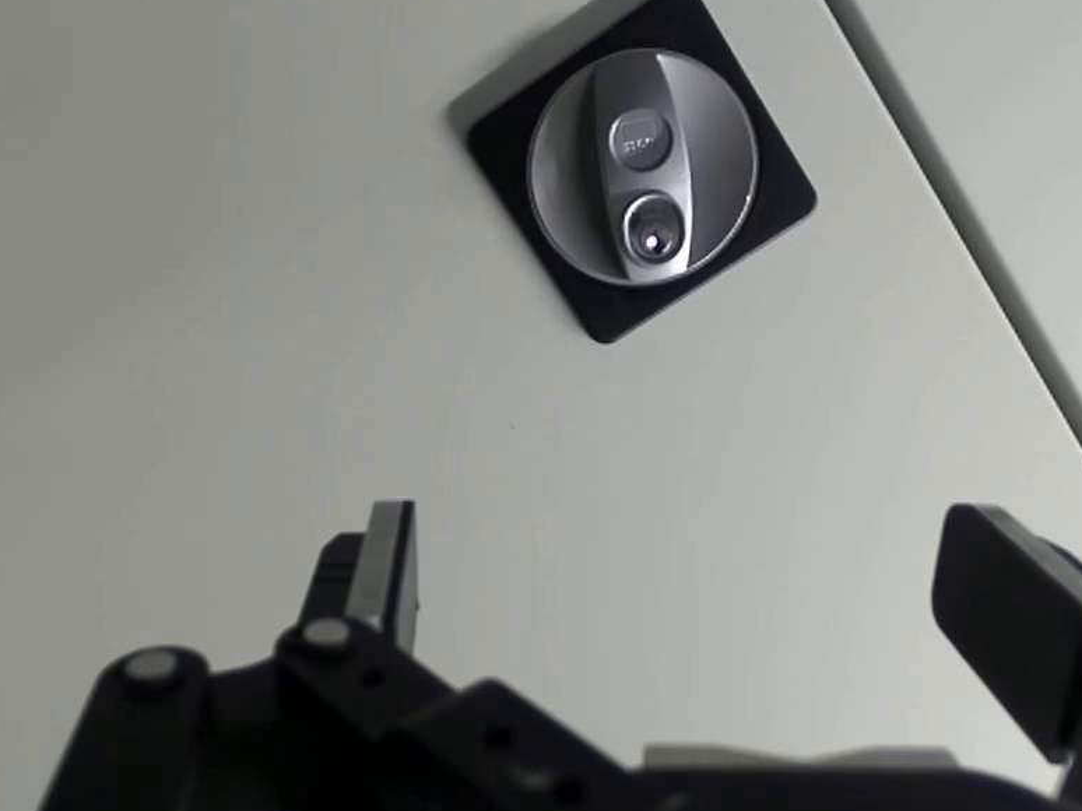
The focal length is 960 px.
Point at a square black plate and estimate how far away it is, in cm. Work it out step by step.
Position in the image: (668, 24)
Opposite edges: (527, 238), (754, 90)
Span in pixels = sqrt((754 - 527)^2 + (238 - 90)^2) = 271 px
True span: about 8.6 cm
Depth = focal length * true span / span in pixels = 960 * 8.6 / 271 = 30.5 cm
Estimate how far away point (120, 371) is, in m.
0.34
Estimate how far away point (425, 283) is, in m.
0.33
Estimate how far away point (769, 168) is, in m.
0.31
